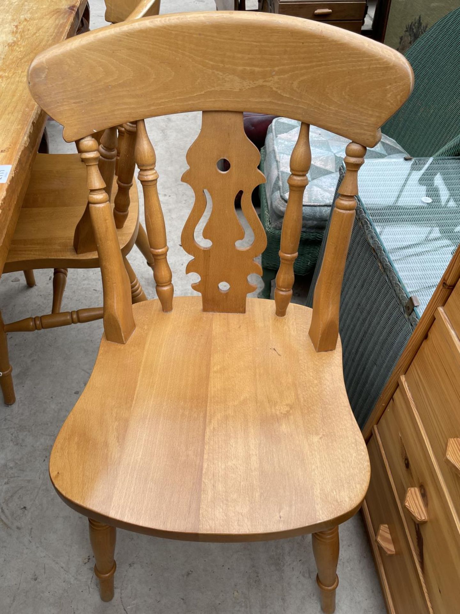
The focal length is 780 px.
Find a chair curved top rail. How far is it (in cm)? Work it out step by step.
Pixel: (221, 72)
Opposite edges: (31, 72), (411, 75)
Size in pixels = √((411 - 31)² + (75 - 72)²) = 380 px
Actual size ≈ 45.6 cm
Distance = focal length × actual size / size in pixels = 780 × 45.6 / 380 = 93.6 cm
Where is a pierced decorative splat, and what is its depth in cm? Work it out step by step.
Pixel: (224, 212)
Opposite edges: (222, 111), (224, 312)
Size in pixels = √((224 - 222)² + (312 - 111)²) = 201 px
Actual size ≈ 27.0 cm
Distance = focal length × actual size / size in pixels = 780 × 27.0 / 201 = 104.8 cm
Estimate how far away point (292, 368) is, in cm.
105.7
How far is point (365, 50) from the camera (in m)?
0.903
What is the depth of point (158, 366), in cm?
106.0
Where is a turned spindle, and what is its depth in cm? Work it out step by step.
Pixel: (336, 256)
Opposite edges: (319, 350), (356, 144)
Size in pixels = √((356 - 319)² + (350 - 144)²) = 209 px
Actual size ≈ 28.0 cm
Distance = focal length × actual size / size in pixels = 780 × 28.0 / 209 = 104.5 cm
